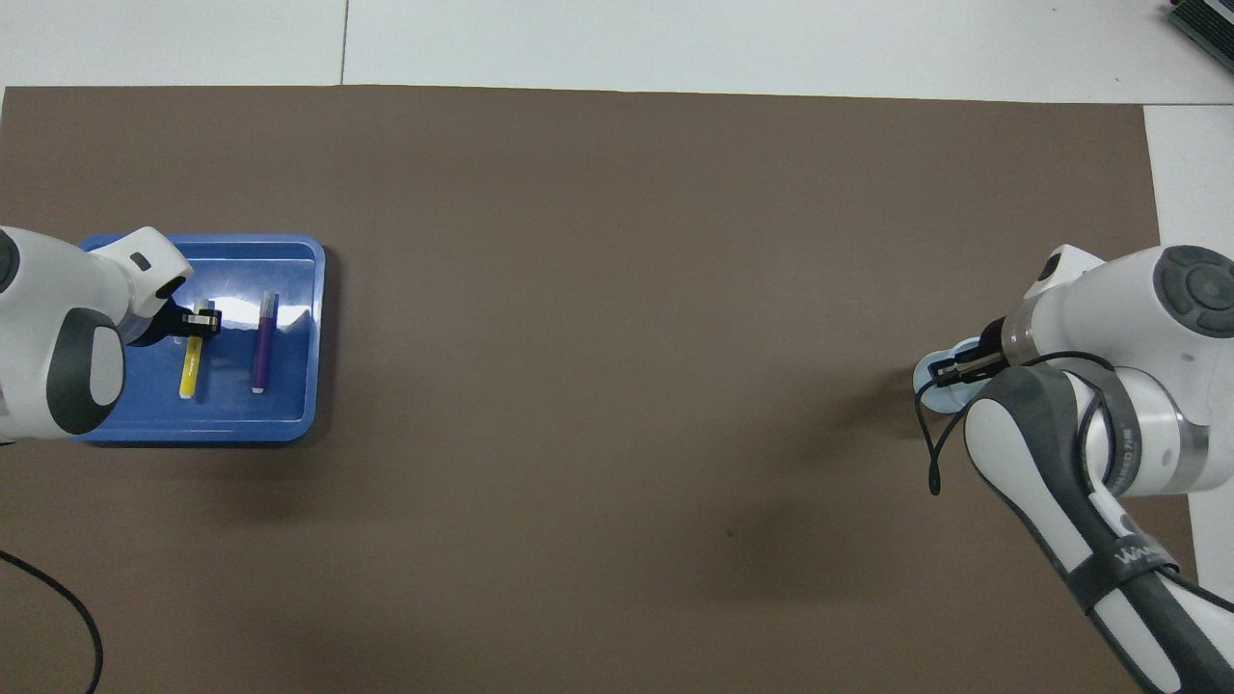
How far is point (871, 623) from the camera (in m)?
0.835
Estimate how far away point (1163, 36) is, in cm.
95.5
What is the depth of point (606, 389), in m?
0.878
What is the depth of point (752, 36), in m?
0.949
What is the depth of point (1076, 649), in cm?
82.8
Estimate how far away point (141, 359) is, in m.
0.864
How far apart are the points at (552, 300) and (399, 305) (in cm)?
20.6
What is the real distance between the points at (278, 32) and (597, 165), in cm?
49.3
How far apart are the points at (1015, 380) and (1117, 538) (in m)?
0.122
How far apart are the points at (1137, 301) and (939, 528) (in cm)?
47.8
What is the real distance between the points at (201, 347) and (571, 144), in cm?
55.8
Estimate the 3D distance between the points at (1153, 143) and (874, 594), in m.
0.745
